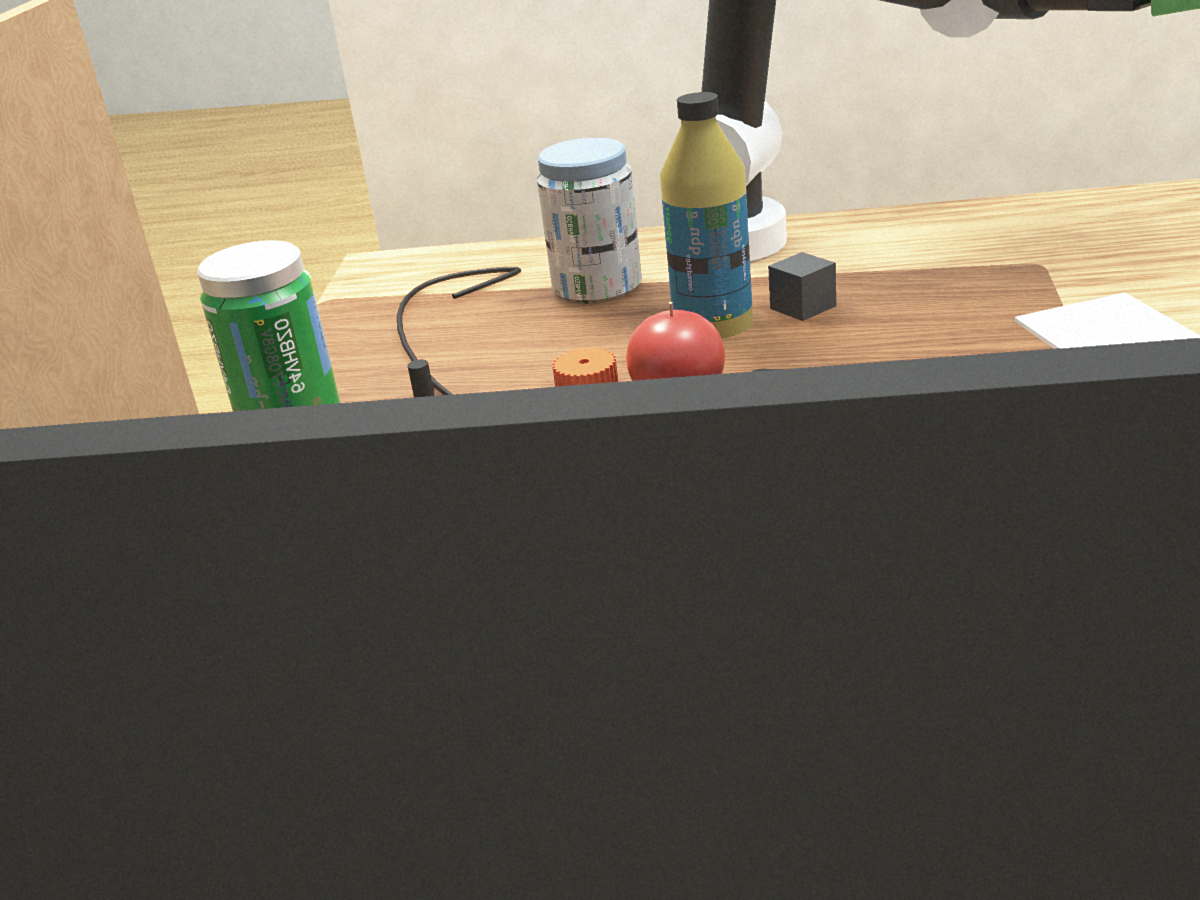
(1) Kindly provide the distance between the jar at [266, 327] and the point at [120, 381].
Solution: 450 millimeters
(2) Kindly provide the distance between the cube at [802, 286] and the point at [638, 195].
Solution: 442 millimeters
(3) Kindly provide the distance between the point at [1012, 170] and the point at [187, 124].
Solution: 3740 millimeters
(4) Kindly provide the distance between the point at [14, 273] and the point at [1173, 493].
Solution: 941 millimeters
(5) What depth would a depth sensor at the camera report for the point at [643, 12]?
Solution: 1278 millimeters
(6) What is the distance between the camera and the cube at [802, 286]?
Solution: 976 millimeters
